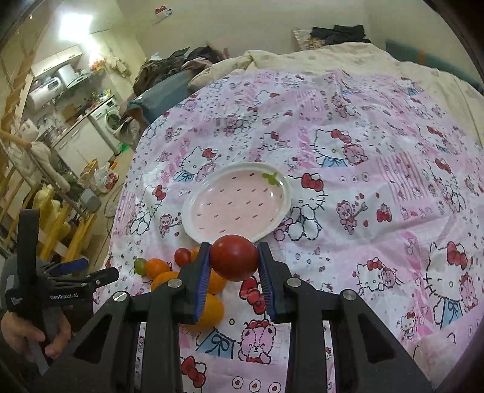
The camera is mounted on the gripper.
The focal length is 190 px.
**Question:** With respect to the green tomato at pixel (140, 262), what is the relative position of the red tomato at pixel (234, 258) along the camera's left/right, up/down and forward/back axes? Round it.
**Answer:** Right by 17 cm, up by 8 cm, back by 20 cm

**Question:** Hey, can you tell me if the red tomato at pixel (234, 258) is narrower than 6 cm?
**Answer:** Yes

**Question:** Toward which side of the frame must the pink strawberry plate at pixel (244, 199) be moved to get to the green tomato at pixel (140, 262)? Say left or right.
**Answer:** Left

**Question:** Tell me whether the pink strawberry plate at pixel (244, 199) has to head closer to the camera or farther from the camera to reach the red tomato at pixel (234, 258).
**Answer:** Closer

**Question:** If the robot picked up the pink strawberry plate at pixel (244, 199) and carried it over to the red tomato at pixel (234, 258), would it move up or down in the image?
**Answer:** Down

